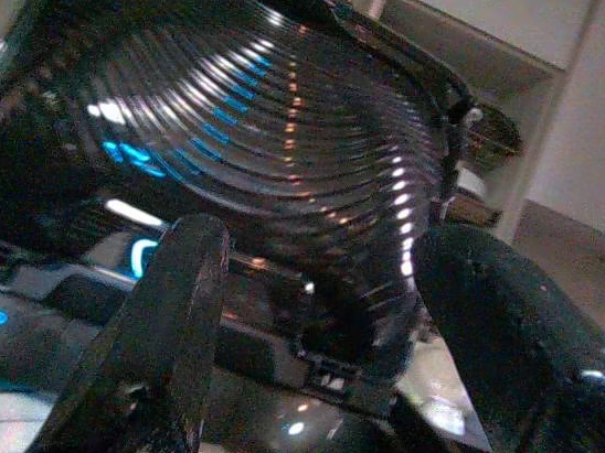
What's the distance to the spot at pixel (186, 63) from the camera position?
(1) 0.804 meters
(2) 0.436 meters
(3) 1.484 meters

2

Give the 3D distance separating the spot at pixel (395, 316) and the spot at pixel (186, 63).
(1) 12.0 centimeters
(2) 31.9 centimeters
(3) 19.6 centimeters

2

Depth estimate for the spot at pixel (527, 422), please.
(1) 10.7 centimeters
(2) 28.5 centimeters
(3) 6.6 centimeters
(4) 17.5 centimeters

3

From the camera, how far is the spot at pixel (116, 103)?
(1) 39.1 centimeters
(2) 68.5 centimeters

1

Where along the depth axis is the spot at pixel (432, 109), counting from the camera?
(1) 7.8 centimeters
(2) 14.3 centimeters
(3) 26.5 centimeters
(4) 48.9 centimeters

4

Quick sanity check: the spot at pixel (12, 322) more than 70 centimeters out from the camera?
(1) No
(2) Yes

1

